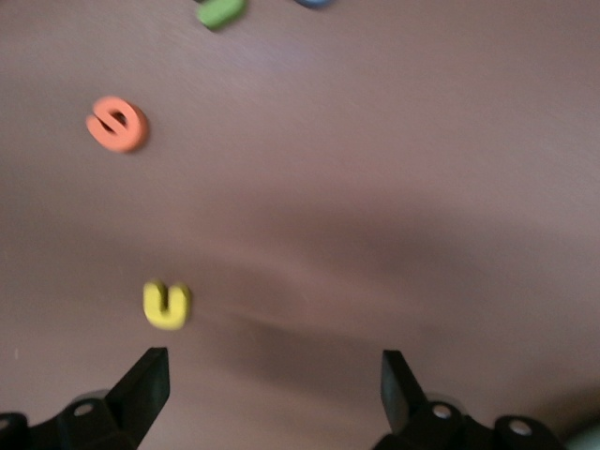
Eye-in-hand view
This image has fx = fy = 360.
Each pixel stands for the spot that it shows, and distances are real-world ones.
**How far is the spot at pixel x=305, y=260 located from the spot at pixel x=285, y=345? Answer in a sentence.**
It comes to 5.5 cm.

**Would the spot at pixel x=74, y=238 be more than 30 cm from the camera in this shot? Return a boolean.**
False

**depth of the spot at pixel x=305, y=260
Answer in a sentence.**
It's 20.4 cm away.

**Tell me whether the spot at pixel x=83, y=85 is closer to the camera than the spot at pixel x=81, y=335. Return a boolean.**
True

